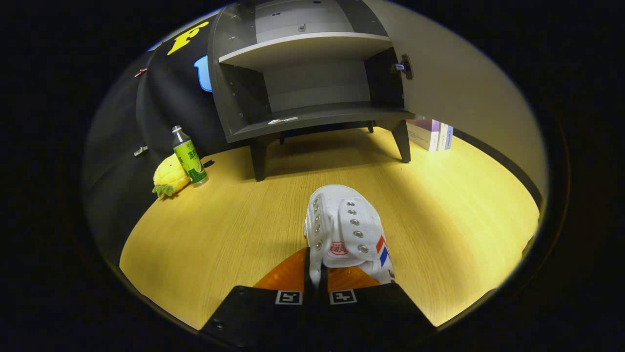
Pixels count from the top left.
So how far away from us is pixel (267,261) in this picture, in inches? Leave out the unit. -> 6.5
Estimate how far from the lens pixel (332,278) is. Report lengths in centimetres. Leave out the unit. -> 8.7
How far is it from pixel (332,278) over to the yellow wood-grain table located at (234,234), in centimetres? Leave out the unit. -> 18.3
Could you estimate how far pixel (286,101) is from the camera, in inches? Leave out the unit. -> 18.1
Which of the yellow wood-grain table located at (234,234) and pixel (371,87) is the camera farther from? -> pixel (371,87)
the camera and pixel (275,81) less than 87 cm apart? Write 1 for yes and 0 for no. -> 1
